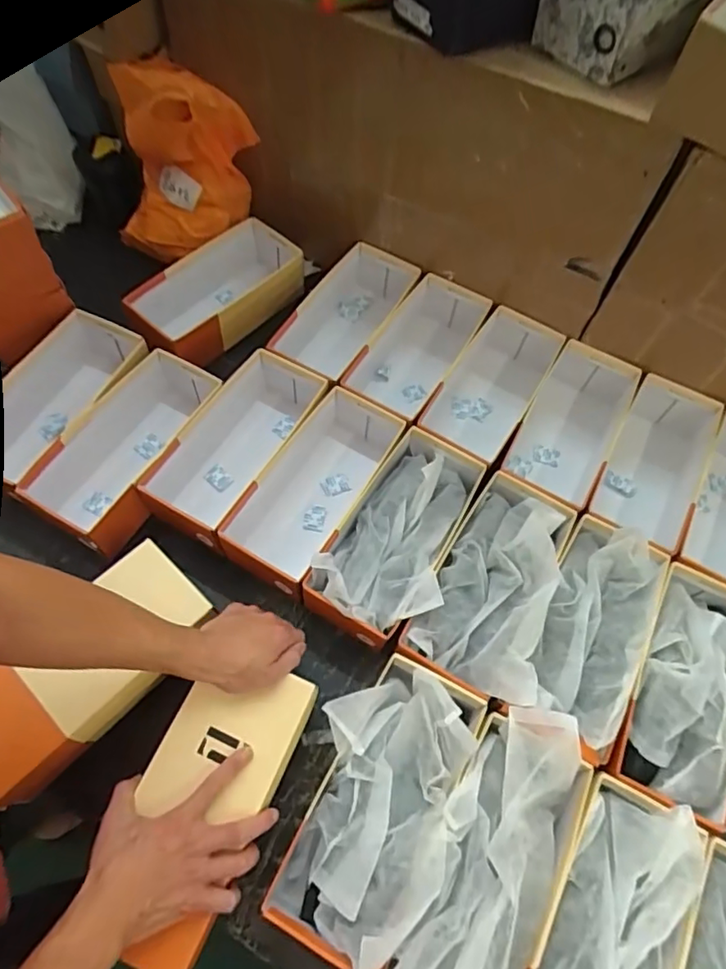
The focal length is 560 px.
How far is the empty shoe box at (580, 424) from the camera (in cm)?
86.3
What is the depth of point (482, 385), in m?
0.837
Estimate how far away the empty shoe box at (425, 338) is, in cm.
91.9
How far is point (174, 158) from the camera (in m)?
0.847
